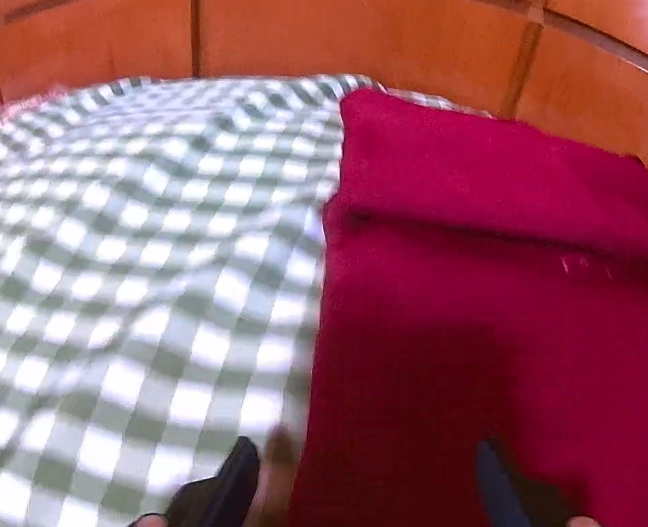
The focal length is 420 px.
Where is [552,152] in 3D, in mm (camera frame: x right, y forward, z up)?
(158, 261, 87)

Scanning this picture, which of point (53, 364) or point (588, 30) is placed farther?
point (588, 30)

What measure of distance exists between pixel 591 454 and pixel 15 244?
31.7 centimetres

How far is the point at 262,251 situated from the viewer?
0.665 ft

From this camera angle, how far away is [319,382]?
0.148 m

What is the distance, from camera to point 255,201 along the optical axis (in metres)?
0.248

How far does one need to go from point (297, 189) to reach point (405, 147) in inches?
2.75

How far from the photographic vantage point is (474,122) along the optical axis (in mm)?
285

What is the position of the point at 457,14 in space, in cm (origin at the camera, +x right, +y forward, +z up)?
(13.9, 40.0, 29.2)

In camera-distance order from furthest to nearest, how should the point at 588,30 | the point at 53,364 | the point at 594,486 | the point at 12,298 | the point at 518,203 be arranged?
1. the point at 588,30
2. the point at 518,203
3. the point at 12,298
4. the point at 53,364
5. the point at 594,486

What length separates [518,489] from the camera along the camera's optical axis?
0.077 metres

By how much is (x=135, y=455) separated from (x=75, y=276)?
11.3 cm

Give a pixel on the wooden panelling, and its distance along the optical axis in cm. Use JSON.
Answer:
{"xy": [366, 24], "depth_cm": 42.8}

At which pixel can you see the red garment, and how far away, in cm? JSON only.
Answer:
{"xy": [556, 363], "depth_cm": 15.8}

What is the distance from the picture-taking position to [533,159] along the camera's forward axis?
0.251m

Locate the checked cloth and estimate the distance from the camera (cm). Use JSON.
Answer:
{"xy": [81, 295], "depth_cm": 18.4}

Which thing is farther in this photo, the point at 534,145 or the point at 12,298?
the point at 534,145

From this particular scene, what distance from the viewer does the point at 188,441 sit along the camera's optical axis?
0.132m

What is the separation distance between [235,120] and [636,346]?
0.992 ft

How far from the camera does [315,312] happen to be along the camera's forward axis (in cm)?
18.9
